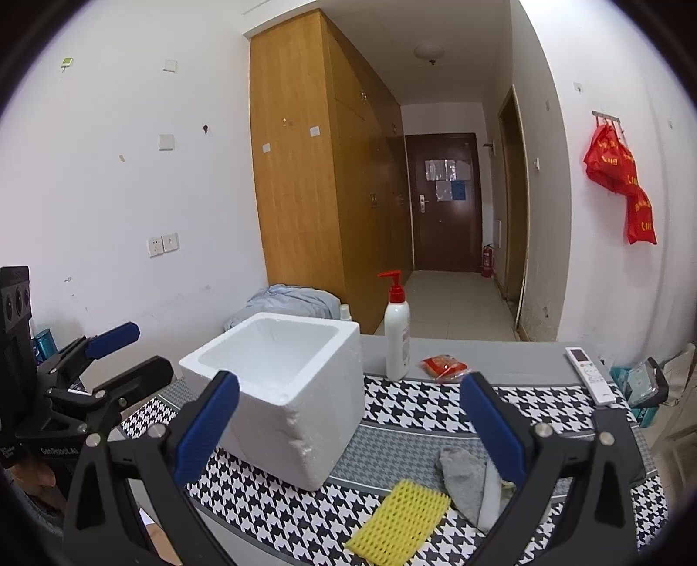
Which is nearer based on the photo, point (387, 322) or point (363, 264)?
point (387, 322)

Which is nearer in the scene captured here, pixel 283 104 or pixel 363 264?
pixel 283 104

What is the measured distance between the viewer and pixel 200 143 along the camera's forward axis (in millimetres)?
1130

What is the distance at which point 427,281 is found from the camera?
3.415 m

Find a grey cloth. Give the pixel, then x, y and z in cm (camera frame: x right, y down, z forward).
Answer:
[464,479], at (13.9, 22.0, 24.3)

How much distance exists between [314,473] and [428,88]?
147.86 inches

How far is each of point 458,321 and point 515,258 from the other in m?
0.953

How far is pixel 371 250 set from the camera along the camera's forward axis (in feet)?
6.818

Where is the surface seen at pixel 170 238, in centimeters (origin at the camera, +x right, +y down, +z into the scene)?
(-87.8, -28.6, 108.1)

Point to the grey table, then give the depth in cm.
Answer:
[501,357], 48.1 cm

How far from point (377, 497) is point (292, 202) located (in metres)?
1.590

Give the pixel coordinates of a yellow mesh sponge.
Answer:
(399, 520)

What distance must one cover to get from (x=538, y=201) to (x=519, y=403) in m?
1.634

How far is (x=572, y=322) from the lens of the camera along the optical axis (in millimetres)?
1045

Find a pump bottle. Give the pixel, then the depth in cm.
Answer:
[397, 335], 43.9 cm

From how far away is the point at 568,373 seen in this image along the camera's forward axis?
0.378m

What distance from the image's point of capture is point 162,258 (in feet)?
3.432

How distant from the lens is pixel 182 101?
936 mm

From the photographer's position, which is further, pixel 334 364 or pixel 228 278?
pixel 228 278

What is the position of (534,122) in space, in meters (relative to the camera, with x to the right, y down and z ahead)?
(1.191, -1.118, 1.117)

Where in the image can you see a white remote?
(590, 377)

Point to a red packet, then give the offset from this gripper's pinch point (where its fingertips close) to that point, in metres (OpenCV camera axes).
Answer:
[444,367], offset (0.174, 0.092, 0.324)

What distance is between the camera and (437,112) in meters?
3.013
